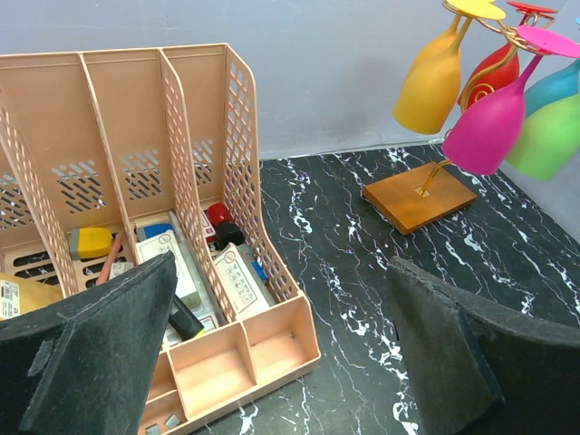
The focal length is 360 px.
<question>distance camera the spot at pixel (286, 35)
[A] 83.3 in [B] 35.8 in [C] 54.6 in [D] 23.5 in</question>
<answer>[D] 23.5 in</answer>
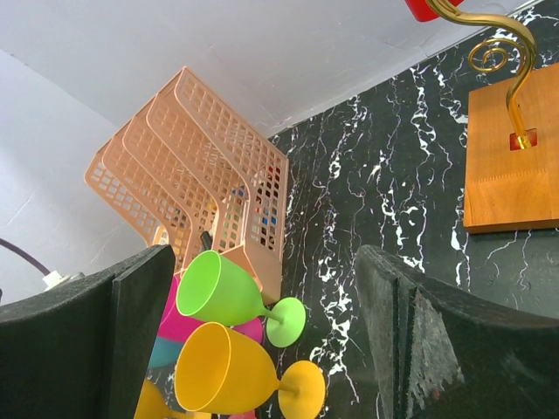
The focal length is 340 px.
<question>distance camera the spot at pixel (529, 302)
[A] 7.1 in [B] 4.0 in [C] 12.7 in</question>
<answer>[C] 12.7 in</answer>
